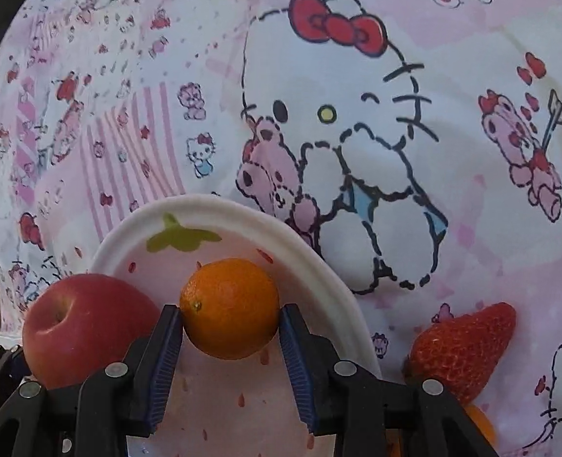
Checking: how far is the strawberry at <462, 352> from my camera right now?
Around 7.8cm
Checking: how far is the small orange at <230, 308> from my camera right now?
Around 10.6cm
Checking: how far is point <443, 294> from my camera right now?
Around 9.9cm
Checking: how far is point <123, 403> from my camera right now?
Around 5.9cm
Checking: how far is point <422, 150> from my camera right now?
Around 9.8cm
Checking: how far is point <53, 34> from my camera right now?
Around 24.4cm
